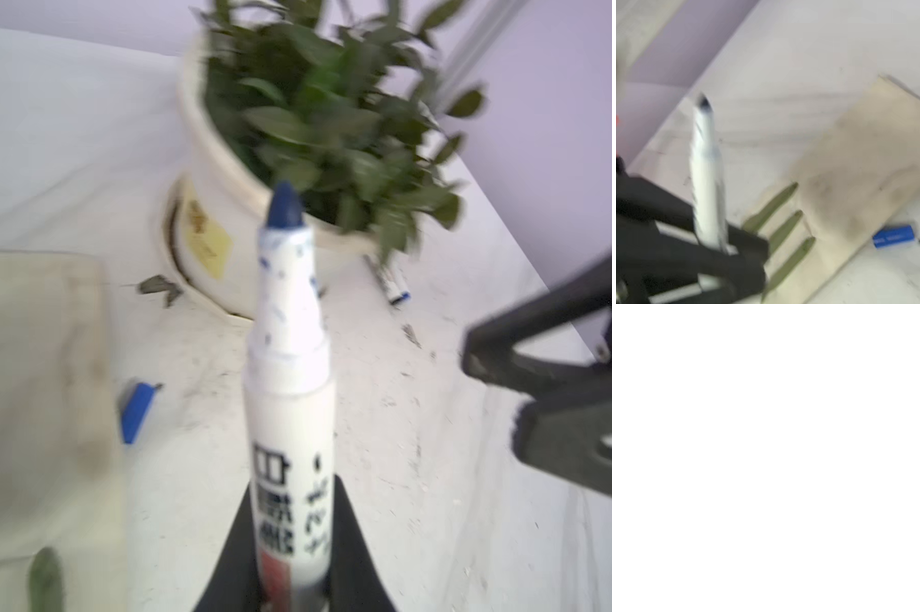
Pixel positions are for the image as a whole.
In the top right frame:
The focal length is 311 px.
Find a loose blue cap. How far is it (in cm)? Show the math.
Position in the image: (895, 237)
Endpoints: (871, 239), (913, 231)
Apparent span = sqrt((913 - 871)^2 + (239 - 231)^2) = 43 px
Real span ≈ 3.6 cm
Depth = focal length * real span / apparent span = 311 * 3.6 / 43 = 26.0 cm
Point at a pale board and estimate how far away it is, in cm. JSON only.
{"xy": [863, 181], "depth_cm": 30.5}
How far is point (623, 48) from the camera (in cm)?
11.5
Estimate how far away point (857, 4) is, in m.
0.454
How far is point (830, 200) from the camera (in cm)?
31.3
